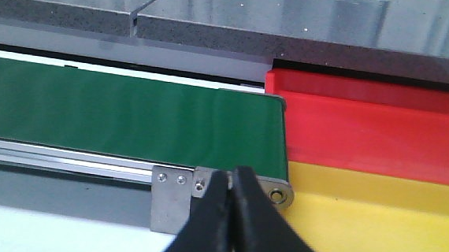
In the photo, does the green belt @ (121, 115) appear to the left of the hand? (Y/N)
Y
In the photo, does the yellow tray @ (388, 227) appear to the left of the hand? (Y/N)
N
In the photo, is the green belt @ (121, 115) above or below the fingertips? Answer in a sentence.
The green belt @ (121, 115) appears above the fingertips in the photo.
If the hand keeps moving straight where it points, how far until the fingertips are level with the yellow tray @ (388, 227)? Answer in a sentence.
The gripper's remaining advance to be level with the yellow tray @ (388, 227) is 20.4 centimeters.
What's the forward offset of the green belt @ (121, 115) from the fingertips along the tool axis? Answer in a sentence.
Moving straight along its axis, the tool tip reaches the level of the green belt @ (121, 115) after 23.9 centimeters.
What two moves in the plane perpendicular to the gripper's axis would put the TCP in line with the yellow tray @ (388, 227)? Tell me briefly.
Move 14.7 centimeters to the right and 17.7 centimeters down.
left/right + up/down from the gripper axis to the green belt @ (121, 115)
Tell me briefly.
Move 10.6 centimeters to the left and 7.8 centimeters down.
